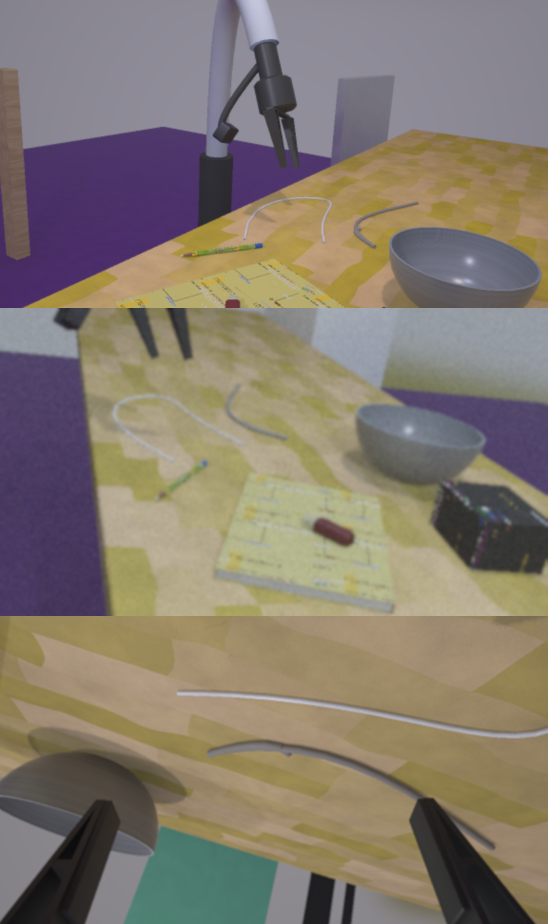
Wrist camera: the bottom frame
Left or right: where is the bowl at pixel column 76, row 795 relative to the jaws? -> left
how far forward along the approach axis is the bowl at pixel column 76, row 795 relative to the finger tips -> about 14.3 centimeters
